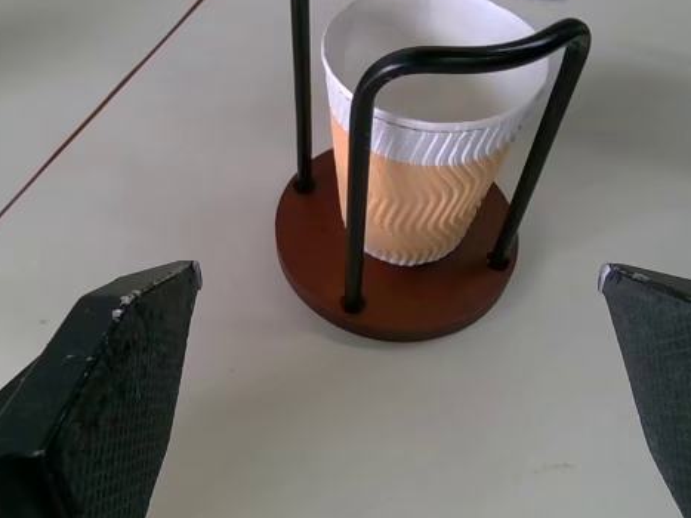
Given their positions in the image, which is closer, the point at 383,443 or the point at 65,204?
the point at 383,443

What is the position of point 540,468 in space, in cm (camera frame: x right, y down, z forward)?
(6.5, 7.0, 19.7)

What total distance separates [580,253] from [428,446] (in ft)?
0.346

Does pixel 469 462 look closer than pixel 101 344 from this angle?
No

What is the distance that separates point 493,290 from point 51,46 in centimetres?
26.2

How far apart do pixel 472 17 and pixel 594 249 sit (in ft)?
0.370

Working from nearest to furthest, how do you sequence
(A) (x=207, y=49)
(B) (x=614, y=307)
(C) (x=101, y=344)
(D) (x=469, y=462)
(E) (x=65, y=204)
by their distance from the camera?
(C) (x=101, y=344)
(B) (x=614, y=307)
(D) (x=469, y=462)
(E) (x=65, y=204)
(A) (x=207, y=49)

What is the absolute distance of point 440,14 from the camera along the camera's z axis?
19.3cm

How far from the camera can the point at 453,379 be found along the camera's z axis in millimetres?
214

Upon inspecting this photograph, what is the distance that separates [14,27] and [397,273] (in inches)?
10.17

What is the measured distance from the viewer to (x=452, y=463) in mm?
197

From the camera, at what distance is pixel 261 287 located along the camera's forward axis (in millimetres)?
232

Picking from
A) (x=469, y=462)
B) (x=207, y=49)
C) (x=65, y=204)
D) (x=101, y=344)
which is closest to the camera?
(x=101, y=344)

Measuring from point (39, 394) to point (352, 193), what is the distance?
0.382 ft

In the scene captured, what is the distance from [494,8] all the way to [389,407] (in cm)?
14.0

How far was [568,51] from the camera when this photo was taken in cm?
15.5

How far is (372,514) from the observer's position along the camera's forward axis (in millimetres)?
188

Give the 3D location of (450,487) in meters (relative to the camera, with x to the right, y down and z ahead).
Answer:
(0.034, 0.075, 0.193)

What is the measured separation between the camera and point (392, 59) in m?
0.138

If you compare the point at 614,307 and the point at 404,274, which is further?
the point at 404,274

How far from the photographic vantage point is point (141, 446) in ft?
0.249

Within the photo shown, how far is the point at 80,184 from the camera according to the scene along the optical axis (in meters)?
0.258

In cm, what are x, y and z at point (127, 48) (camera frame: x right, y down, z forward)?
(-11.7, -11.4, 31.0)
